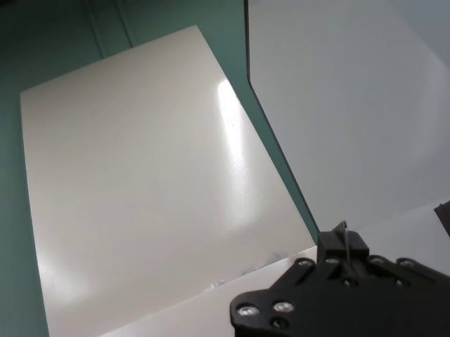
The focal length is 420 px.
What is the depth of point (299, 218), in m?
1.336
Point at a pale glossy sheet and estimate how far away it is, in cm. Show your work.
Location: (159, 199)
Opposite edges: (33, 225), (255, 132)
Apparent span = √((255 - 33)² + (225 - 132)²) = 241 px
True span ≈ 84.6 cm
Depth = focal length × true span / apparent span = 420 × 84.6 / 241 = 147.4 cm
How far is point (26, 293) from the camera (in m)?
1.478
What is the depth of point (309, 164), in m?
0.764
